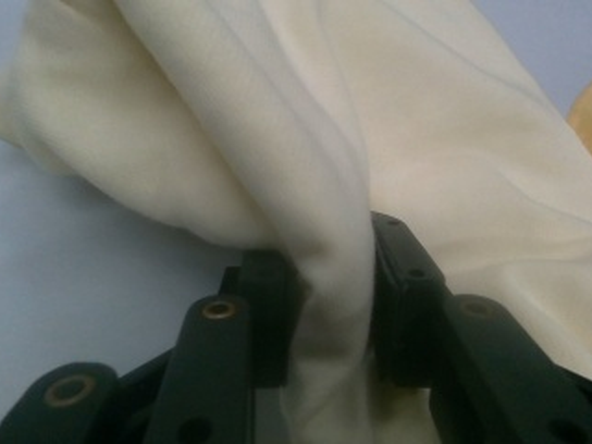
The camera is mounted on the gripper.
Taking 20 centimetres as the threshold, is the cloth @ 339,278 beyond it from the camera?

No.

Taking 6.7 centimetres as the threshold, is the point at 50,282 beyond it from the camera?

Yes.

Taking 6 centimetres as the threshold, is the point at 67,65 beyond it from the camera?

Yes.

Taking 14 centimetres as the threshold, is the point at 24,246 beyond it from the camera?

No.

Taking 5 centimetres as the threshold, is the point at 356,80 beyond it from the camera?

Yes.

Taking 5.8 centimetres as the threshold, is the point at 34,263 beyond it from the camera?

Yes.

